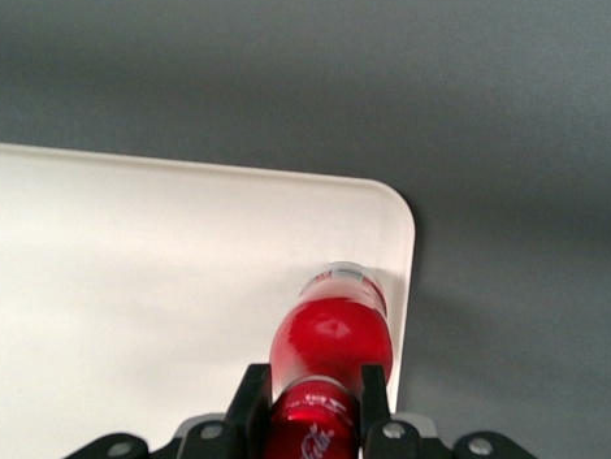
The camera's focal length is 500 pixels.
[request] Guess how far the coke bottle at column 329, row 343 is from the lens. A rough figure will do.
[reply] about 18 centimetres
[request] How far does the tray at column 113, row 298 lie from the point of view of this shot? A rough figure will do.
[reply] about 37 centimetres
[request] How distant is the coke bottle at column 329, row 343 from the tray at column 113, row 298? A rough figure will do.
[reply] about 24 centimetres
[request] At what distance from the camera does the spot at pixel column 323, row 442 appear? A rough figure will do.
[reply] about 13 centimetres
[request] I need the actual distance from the spot at pixel column 523, row 285 to the spot at pixel column 238, row 377, not the on-screen one. A rough figure will do.
[reply] about 20 centimetres
[request] i need the depth for the spot at pixel column 462, row 372
A rough figure will do.
[reply] about 33 centimetres
[request] Please give distance of the spot at pixel column 306, row 117 from the spot at pixel column 323, row 442. A rough figure will do.
[reply] about 25 centimetres
[request] How far is the spot at pixel column 238, row 377 from me, looking through this camera? A rough figure will do.
[reply] about 35 centimetres
